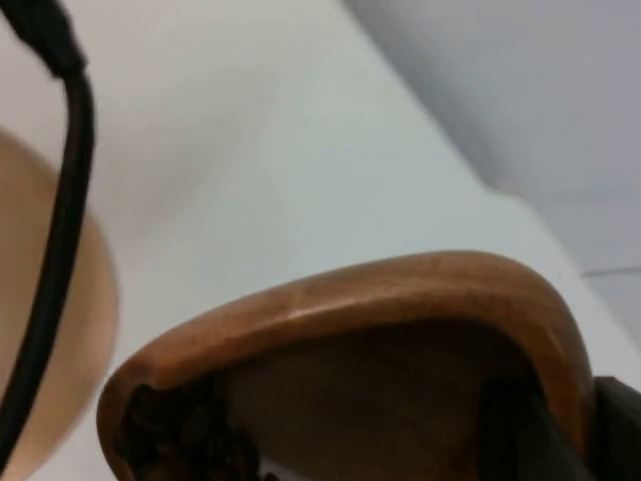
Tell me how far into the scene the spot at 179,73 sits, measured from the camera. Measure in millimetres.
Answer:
About 397 mm.
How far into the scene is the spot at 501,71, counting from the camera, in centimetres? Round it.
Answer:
About 50 cm.
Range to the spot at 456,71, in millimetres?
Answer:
The depth is 519 mm.
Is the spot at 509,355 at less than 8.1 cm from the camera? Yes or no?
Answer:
no
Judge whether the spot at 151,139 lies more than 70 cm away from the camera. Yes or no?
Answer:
no
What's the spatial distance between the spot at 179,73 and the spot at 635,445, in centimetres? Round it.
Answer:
I'd say 36 cm.
